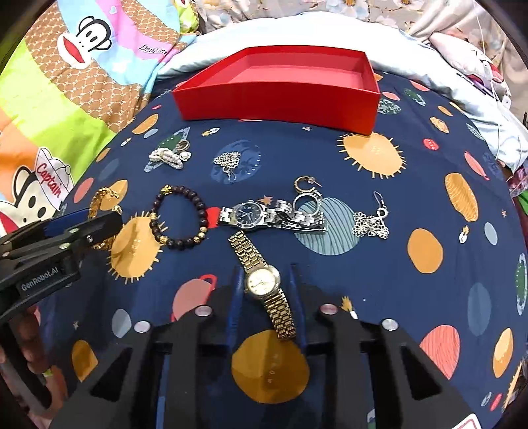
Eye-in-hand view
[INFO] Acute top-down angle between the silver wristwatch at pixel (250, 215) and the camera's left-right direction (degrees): 7°
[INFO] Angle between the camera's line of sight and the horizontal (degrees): 57°
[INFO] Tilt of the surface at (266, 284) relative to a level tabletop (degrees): 9°
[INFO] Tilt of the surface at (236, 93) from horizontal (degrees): 90°
